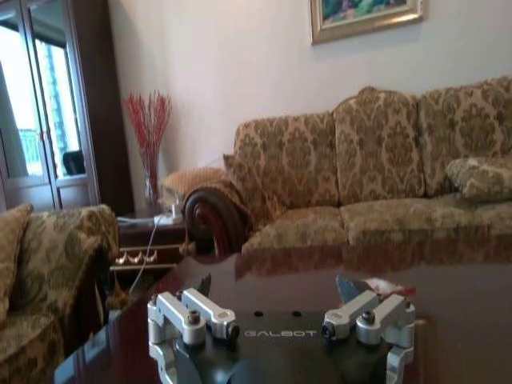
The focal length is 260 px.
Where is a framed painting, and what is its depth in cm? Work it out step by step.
Location: (337, 19)
Endpoints: (311, 22), (417, 22)
Apparent size = 417 - 311 = 106 px
Physical size: about 74.2 cm
Depth = focal length * physical size / apparent size = 260 * 74.2 / 106 = 182.0 cm
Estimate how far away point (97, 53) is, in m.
2.21
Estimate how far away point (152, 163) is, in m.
2.25
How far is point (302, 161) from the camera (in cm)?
182.0
